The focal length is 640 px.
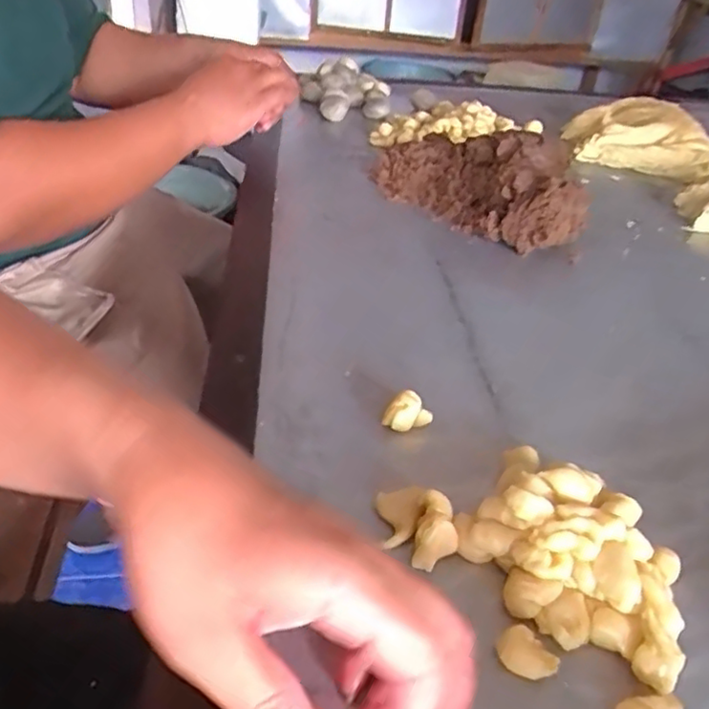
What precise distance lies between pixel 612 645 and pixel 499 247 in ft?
1.40

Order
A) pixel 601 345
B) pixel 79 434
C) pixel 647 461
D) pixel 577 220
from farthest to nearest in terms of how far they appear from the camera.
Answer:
pixel 577 220, pixel 601 345, pixel 647 461, pixel 79 434

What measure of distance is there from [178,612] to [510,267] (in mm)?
488

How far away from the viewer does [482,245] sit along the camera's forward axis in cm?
64.4

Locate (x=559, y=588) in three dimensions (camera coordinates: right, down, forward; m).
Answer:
(0.094, 0.107, 0.294)

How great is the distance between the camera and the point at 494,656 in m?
0.28

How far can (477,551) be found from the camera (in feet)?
1.04

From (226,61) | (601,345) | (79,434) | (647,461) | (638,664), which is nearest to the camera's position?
(79,434)

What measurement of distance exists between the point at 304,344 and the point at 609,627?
10.25 inches

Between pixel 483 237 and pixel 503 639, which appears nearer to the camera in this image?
pixel 503 639

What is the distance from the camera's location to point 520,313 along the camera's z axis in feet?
1.79

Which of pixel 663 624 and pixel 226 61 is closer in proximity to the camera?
pixel 663 624

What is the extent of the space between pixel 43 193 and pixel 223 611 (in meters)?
0.44

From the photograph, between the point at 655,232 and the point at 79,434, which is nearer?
the point at 79,434

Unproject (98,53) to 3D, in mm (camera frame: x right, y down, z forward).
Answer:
(-350, -412, 876)

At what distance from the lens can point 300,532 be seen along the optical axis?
0.700ft

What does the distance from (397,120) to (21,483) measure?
30.43 inches

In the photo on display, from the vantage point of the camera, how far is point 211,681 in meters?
0.21

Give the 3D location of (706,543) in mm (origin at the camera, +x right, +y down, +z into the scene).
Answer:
(188, 101, 342)

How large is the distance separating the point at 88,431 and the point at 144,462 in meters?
0.03

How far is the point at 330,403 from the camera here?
412 millimetres

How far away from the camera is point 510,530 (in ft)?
1.03

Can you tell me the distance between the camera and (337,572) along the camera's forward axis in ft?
0.69
